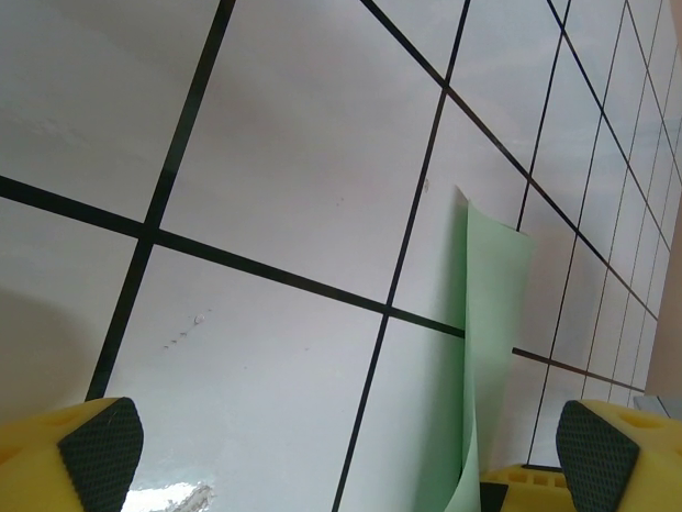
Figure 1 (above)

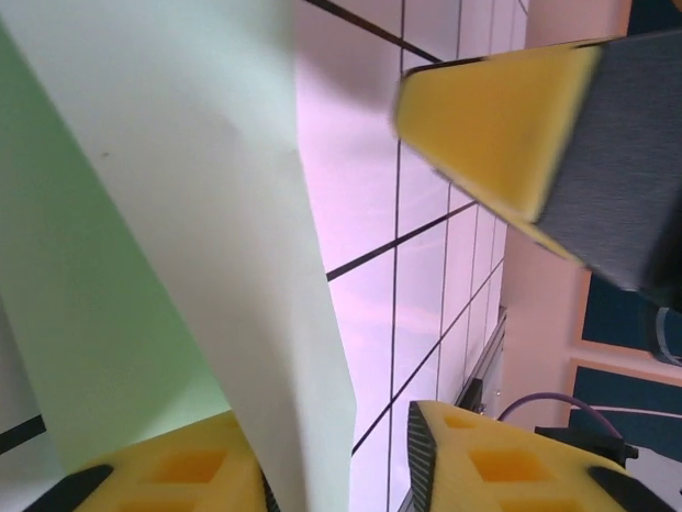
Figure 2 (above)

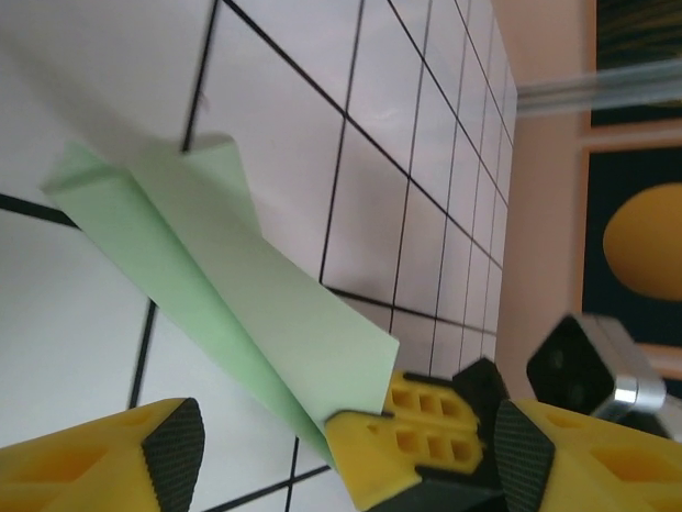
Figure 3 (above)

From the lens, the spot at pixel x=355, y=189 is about 26.4 centimetres away.
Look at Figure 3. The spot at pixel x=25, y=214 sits 11.4 centimetres from the camera.
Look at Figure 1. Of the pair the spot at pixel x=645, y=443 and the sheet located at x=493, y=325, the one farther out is the sheet located at x=493, y=325.
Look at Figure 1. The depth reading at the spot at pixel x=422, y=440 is 20.4 centimetres.
